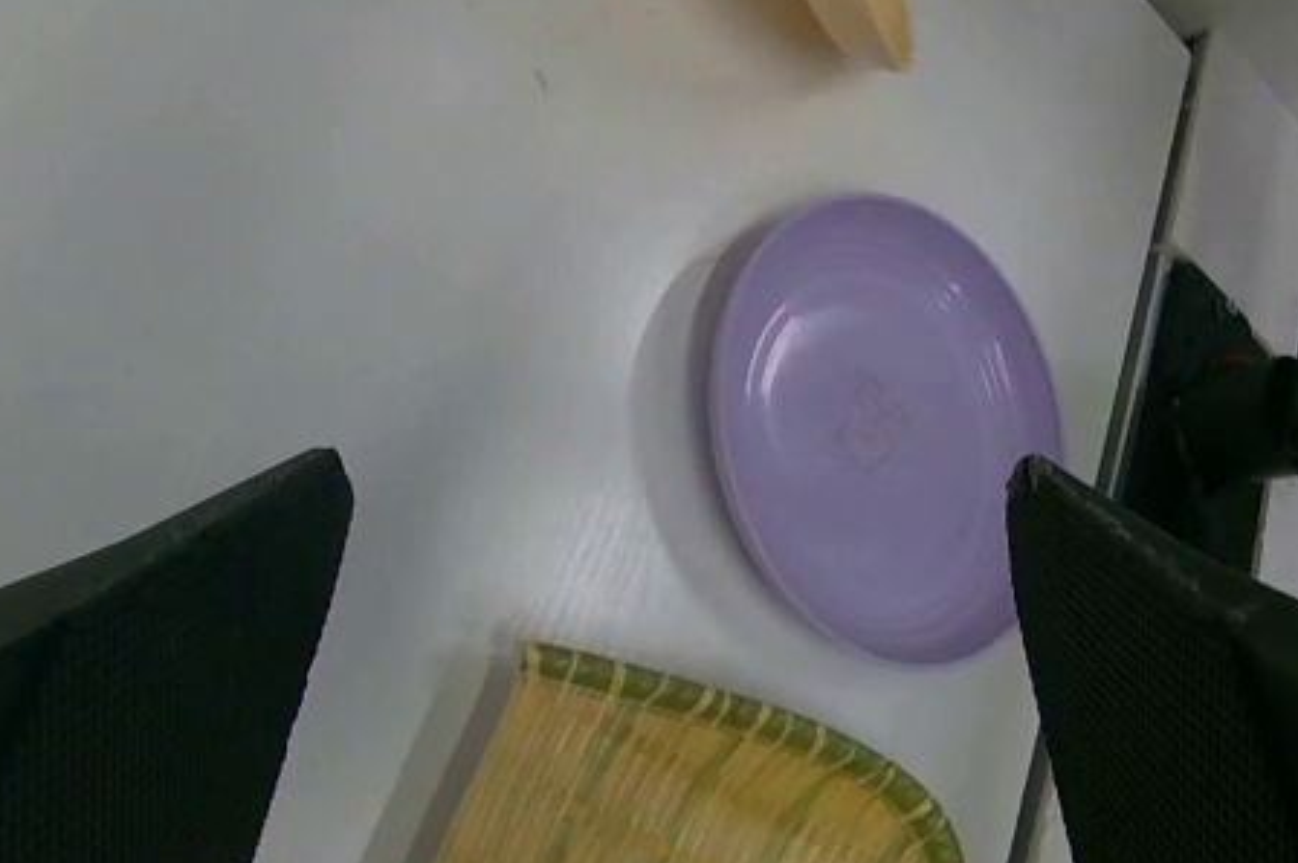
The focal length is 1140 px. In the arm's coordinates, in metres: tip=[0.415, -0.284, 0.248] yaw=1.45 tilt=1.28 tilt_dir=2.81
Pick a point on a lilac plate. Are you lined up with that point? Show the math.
Lilac plate: pixel (879, 380)
Going straight down, the gripper lands at: (250, 612)
Offset right in the picture ≈ 0.246 m
Offset up in the picture ≈ 0.113 m
Picture right, in the arm's axes = (cos(yaw), sin(yaw)) = (cos(1.45), sin(1.45)) = (0.121, 0.993)
Picture up, in the arm's axes = (-sin(yaw), cos(yaw)) = (-0.993, 0.121)
Move = offset right × picture right + offset up × picture up = 0.246 × (0.121, 0.993) + 0.113 × (-0.993, 0.121) = (-0.082, 0.258) m
Target = tip + move = (0.415, -0.284) + (-0.082, 0.258) = (0.333, -0.026) m
Distance to move = √((-0.082)² + 0.258²) = 0.271 m
Lined up (within 0.02 m)? 0.271 ≥ 0.02, so no
